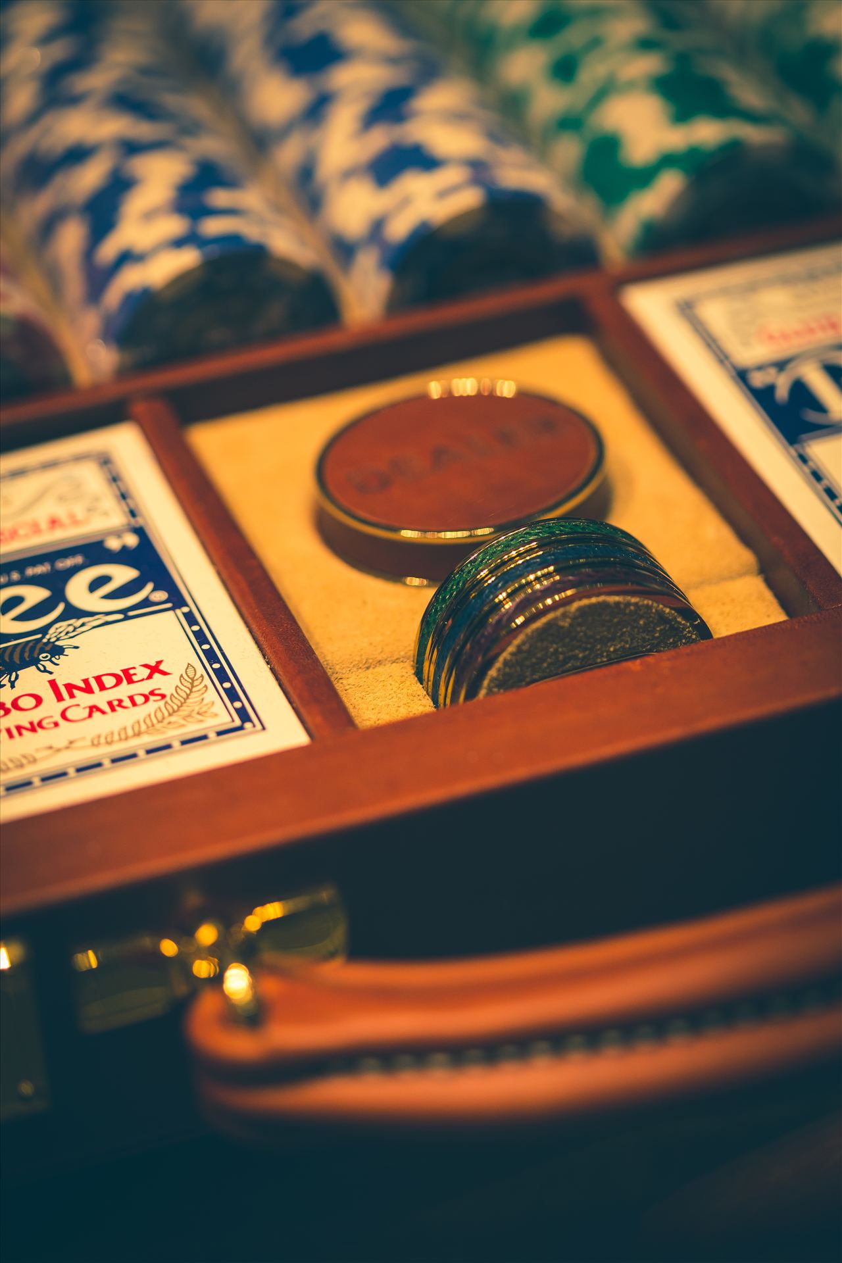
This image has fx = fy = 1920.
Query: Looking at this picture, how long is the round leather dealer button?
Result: About 4.9 centimetres
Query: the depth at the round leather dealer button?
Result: About 32.4 centimetres
